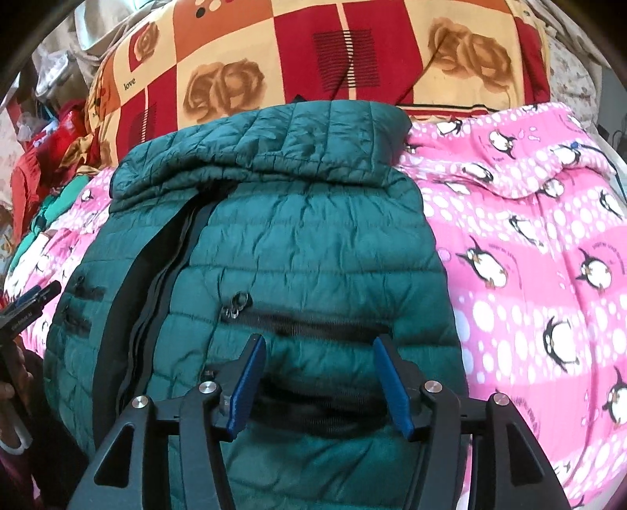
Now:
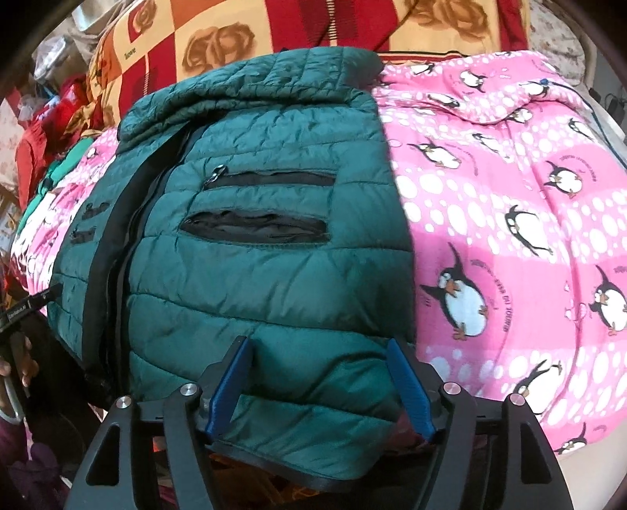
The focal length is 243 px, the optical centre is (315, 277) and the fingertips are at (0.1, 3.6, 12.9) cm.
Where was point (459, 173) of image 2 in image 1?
[507, 291]
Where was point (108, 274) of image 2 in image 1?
[118, 396]
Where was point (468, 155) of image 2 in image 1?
[512, 259]
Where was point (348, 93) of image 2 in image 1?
[386, 176]
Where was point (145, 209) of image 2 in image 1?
[150, 327]
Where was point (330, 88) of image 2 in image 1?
[366, 169]
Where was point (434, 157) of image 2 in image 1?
[483, 272]
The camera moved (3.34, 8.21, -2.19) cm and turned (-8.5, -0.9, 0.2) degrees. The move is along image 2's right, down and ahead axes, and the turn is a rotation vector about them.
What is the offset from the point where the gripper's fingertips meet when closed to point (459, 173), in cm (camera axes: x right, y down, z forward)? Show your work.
Same point in image 1: (507, 291)
Lens distortion: too large to triangulate
Estimated depth ≈ 17.6 cm
Right of the camera ≈ 13.0 cm
Down from the camera ≈ -9.5 cm
From the fingertips = (right, down, depth) − fingertips = (13.0, -9.5, 17.6) − (0.1, 3.6, 12.9) = (12.9, -13.1, 4.7) cm
Between the fingers? no
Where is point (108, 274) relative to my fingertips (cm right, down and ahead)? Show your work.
Same point in image 1: (118, 396)
Lens distortion: too large to triangulate
Estimated depth ≈ 15.7 cm
Right of the camera ≈ -18.4 cm
Down from the camera ≈ -0.4 cm
From the fingertips = (right, down, depth) − fingertips = (-18.4, -0.4, 15.7) − (0.1, 3.6, 12.9) = (-18.5, -4.0, 2.8) cm
Between the fingers? no
